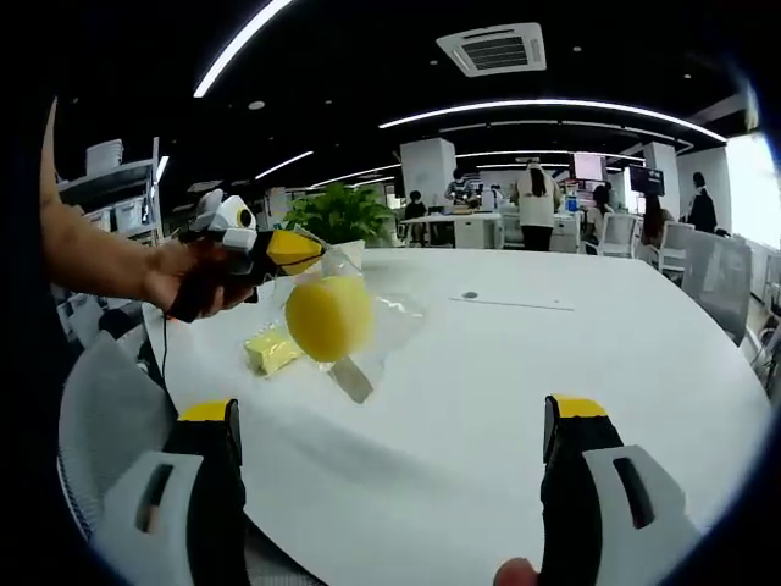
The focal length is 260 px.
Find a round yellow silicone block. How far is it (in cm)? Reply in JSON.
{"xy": [328, 318], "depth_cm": 19.3}
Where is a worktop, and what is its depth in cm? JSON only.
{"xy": [513, 366], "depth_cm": 32.7}
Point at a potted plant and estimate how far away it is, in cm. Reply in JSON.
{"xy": [336, 214], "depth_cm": 72.9}
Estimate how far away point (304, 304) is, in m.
0.199
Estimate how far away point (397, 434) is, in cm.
24.9
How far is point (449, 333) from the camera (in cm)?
44.6
